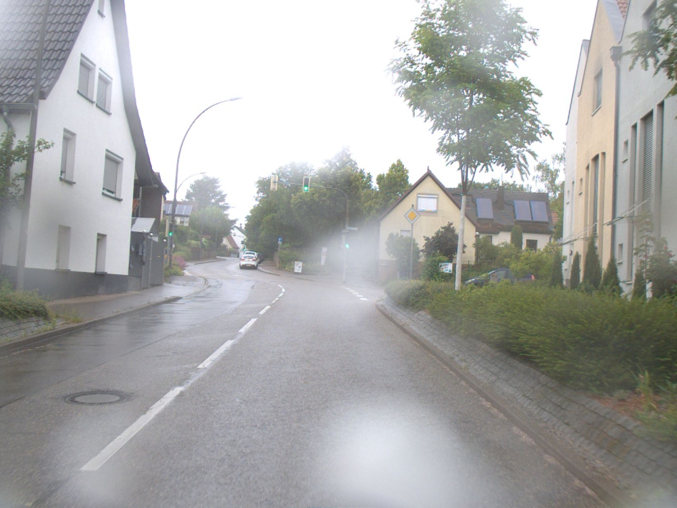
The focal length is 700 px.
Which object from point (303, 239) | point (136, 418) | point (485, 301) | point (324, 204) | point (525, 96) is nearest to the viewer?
point (136, 418)

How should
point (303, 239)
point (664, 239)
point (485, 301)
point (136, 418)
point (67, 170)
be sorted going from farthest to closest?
point (303, 239), point (67, 170), point (664, 239), point (485, 301), point (136, 418)

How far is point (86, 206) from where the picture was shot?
1913cm

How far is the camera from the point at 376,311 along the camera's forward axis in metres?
19.2

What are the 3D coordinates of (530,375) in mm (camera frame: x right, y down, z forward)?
(2050, 1237, 7462)

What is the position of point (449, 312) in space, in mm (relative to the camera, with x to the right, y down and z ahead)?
(1917, 963, 12038)

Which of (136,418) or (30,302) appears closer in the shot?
(136,418)

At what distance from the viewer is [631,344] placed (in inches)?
254

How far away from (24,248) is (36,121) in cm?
274

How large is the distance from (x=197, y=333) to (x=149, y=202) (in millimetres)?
22681

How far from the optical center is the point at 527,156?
15121 mm

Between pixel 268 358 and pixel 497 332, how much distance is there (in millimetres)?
3550

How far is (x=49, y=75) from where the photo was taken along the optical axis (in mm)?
16461

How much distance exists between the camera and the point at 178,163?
4051cm

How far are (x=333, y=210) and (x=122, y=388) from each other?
194ft

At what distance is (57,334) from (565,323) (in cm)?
928

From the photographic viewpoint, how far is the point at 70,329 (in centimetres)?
1322

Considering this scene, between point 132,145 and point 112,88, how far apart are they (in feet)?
7.39

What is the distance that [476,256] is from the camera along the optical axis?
49.4 m

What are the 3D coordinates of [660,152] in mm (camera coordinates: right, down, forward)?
(7762, -2325, 16811)

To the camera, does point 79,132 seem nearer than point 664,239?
No

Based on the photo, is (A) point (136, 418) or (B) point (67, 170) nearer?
(A) point (136, 418)

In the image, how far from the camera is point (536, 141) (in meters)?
15.3
